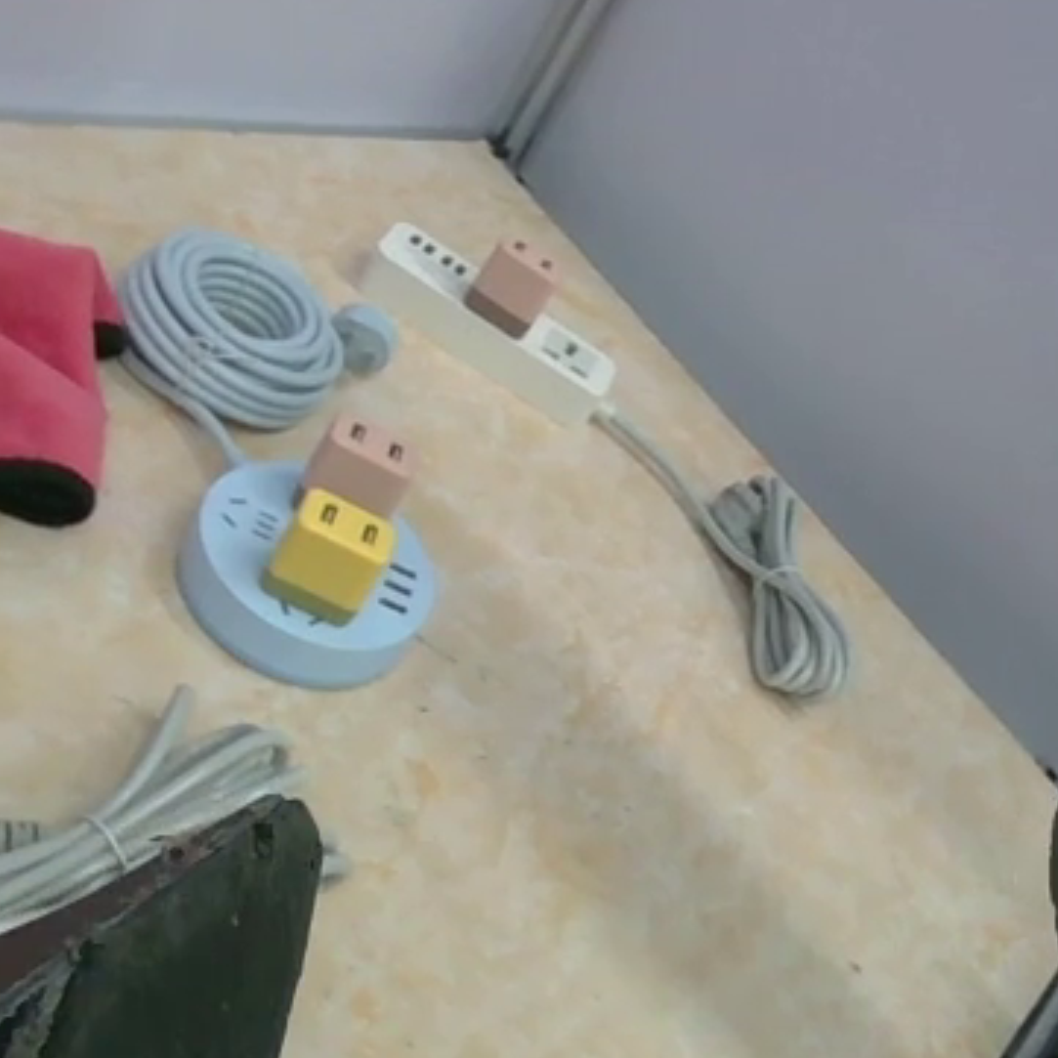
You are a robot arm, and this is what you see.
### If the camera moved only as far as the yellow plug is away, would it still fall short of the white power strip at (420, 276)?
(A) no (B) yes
B

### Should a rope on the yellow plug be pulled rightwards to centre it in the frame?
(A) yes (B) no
A

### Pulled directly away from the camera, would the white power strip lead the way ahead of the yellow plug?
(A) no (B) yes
B

